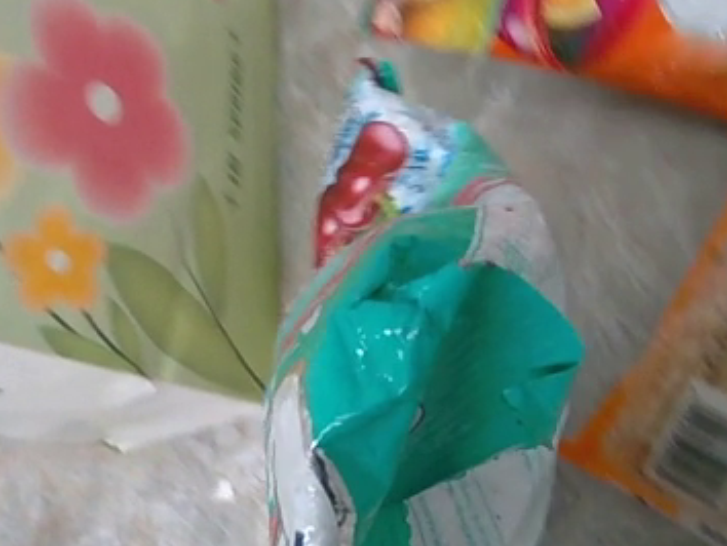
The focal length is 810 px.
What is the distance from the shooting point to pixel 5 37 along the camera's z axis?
8.97 inches

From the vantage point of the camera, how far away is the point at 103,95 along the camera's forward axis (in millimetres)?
249

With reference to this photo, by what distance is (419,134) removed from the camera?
0.536 feet

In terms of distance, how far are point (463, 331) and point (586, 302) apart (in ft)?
0.411

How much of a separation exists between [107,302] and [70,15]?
0.091 m

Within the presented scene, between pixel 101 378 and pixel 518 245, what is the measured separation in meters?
0.163

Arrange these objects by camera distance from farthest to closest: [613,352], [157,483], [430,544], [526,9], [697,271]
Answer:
[157,483] → [526,9] → [613,352] → [697,271] → [430,544]

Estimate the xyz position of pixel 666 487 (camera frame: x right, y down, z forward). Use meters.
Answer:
(0.066, 0.047, 0.177)

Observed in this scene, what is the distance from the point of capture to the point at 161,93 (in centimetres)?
26.7

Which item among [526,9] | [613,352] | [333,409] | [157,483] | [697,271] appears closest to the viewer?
[333,409]

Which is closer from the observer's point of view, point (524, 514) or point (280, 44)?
point (524, 514)

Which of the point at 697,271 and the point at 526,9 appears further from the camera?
the point at 526,9

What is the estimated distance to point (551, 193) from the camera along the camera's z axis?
0.239 metres

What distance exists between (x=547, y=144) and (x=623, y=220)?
0.120ft

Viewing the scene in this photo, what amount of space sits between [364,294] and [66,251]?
0.529 feet

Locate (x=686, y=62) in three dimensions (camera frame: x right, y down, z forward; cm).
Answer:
(7.9, -5.1, 20.5)

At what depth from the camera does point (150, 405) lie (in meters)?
0.276

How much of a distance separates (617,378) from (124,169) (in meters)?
0.157

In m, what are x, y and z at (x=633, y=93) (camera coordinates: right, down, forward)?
(0.074, -0.049, 0.229)

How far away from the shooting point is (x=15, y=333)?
0.217 meters

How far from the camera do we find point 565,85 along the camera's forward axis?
246 mm

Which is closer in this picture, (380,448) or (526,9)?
(380,448)

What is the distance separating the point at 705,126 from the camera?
21.3 centimetres
